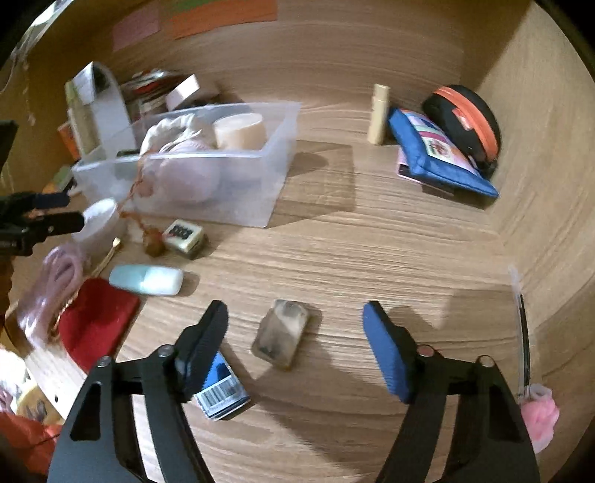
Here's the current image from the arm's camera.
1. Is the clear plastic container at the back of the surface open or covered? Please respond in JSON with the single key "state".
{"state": "open"}
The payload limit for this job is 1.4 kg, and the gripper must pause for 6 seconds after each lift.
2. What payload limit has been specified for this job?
1.4 kg
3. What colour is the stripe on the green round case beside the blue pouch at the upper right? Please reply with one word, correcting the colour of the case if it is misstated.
Black
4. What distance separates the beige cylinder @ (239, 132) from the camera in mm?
193 millimeters
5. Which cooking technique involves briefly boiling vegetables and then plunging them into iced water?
Blanching
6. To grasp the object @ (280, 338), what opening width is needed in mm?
27 millimeters
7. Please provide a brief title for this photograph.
Robot gripper over a cluttered wooden surface
